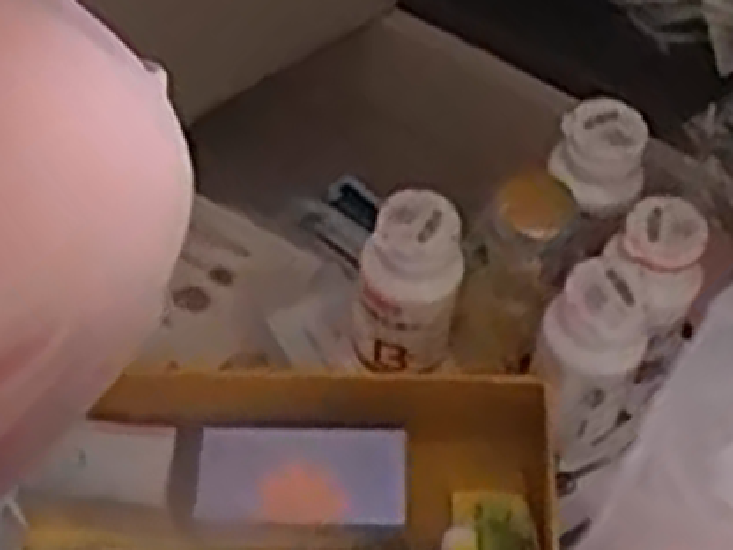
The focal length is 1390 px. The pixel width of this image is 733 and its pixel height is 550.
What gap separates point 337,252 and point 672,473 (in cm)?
64.3

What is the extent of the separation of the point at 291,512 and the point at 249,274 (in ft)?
0.739

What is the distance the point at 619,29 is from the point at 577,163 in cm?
22.3

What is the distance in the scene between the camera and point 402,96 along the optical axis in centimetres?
98.1

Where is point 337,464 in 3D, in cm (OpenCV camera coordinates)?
(-1.4, 9.1, 67.1)

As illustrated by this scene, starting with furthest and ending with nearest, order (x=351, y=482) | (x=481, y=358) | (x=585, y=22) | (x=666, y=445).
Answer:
(x=585, y=22) > (x=481, y=358) > (x=351, y=482) > (x=666, y=445)

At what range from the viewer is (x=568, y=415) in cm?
69.4

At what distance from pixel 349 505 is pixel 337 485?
1.1cm

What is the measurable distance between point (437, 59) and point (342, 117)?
0.079m

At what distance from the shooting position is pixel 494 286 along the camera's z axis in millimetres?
713

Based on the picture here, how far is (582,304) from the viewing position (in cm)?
64.6

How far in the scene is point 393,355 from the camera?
0.722 m

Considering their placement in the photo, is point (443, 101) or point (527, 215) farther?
point (443, 101)

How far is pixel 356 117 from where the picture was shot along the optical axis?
98.9 centimetres

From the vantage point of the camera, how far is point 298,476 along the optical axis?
0.672 m

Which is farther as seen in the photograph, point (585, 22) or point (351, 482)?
point (585, 22)

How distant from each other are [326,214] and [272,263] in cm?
8.5

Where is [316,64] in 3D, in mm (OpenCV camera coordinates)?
(-36, -150, 995)

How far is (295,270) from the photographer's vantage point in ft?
2.874

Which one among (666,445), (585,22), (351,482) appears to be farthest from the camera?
(585,22)

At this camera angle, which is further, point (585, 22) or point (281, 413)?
point (585, 22)

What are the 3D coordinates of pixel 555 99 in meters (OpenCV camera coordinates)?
(0.128, -0.118, 0.938)

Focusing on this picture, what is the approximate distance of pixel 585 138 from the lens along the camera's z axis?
71.0cm
